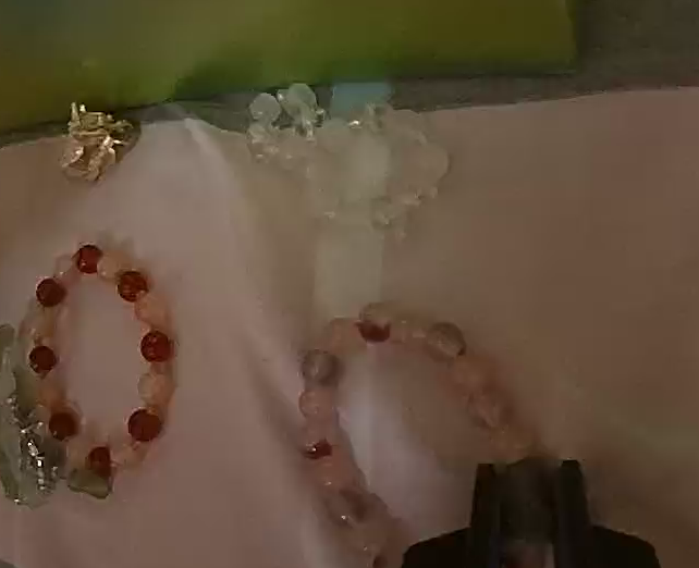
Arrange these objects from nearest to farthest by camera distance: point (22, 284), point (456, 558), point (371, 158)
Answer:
1. point (456, 558)
2. point (371, 158)
3. point (22, 284)

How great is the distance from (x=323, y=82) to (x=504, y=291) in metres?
0.069

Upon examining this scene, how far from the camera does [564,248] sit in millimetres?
126

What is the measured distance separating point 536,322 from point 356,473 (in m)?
0.048

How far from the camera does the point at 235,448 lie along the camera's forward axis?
147mm

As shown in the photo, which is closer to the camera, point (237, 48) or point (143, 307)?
point (237, 48)

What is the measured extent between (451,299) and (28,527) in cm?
14.0

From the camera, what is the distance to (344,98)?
0.156 metres

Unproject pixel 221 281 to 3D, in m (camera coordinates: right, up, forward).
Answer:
(-0.031, 0.001, 0.158)

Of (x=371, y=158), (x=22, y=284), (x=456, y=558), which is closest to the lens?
(x=456, y=558)

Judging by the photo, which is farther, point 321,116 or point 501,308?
point 321,116

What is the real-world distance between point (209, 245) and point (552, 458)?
0.310 feet

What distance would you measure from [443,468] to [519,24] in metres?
0.087

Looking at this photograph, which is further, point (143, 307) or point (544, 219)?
point (143, 307)

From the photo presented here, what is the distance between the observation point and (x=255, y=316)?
15.2cm

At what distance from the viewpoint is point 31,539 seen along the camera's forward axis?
0.171m

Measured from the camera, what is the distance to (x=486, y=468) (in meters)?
0.116

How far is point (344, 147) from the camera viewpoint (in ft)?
0.500

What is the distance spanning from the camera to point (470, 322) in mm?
131

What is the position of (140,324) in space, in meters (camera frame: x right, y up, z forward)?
(-0.054, -0.010, 0.167)

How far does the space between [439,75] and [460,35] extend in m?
0.018

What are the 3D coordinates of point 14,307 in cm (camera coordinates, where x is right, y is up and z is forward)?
(-10.7, -0.6, 19.2)

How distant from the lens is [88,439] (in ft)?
0.548
